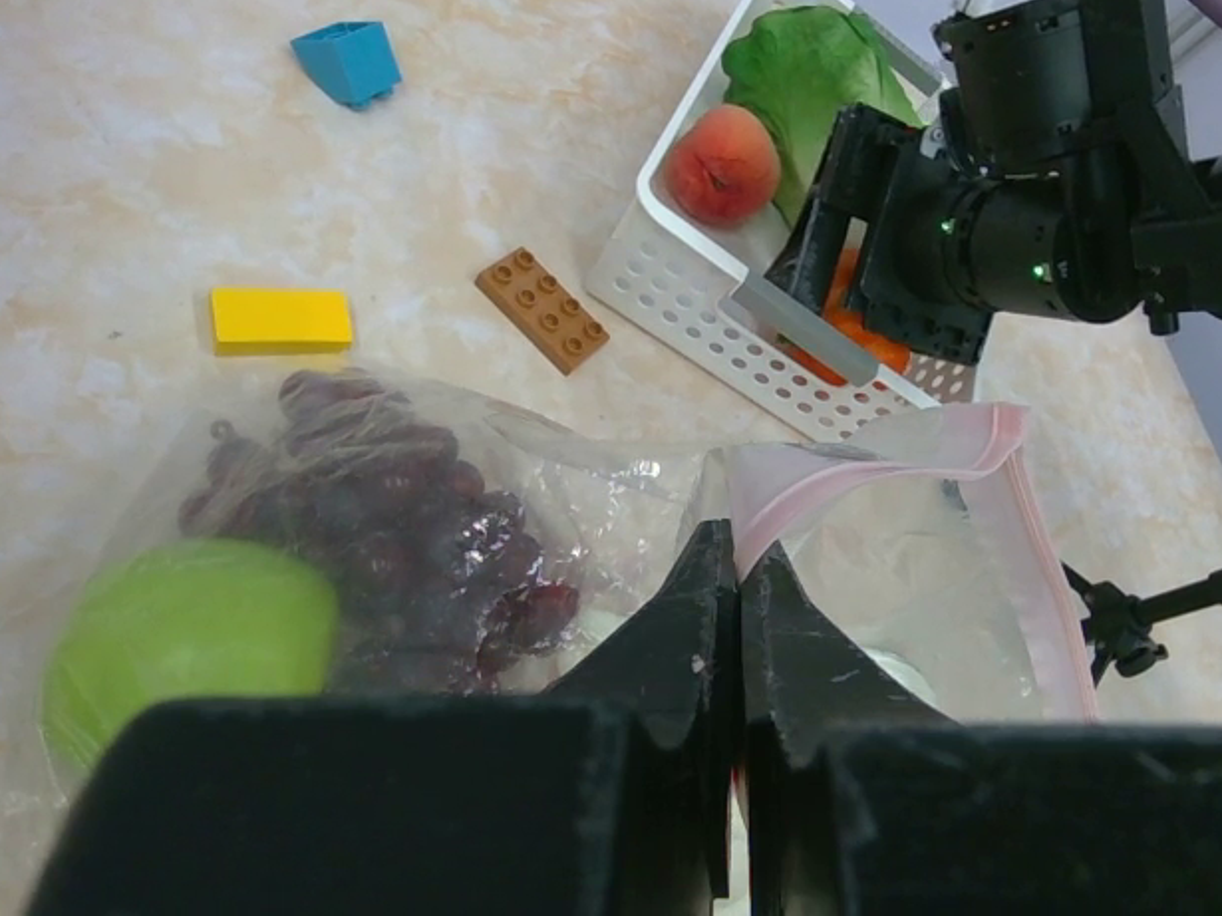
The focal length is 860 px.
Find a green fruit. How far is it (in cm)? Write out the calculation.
Position in the image: (203, 622)
Edges: (44, 683), (331, 589)
Span in pixels = sqrt((331 - 44)**2 + (683 - 589)**2) = 302 px
True span ~ 8.5 cm
Distance from the camera = focal length * true span / span in pixels = 860 * 8.5 / 302 = 24.2 cm
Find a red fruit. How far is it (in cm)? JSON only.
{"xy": [724, 159], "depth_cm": 48.0}
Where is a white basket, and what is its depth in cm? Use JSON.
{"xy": [666, 279], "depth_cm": 41.9}
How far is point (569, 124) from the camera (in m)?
0.501
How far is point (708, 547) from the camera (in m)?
0.132
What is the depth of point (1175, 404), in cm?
76.0
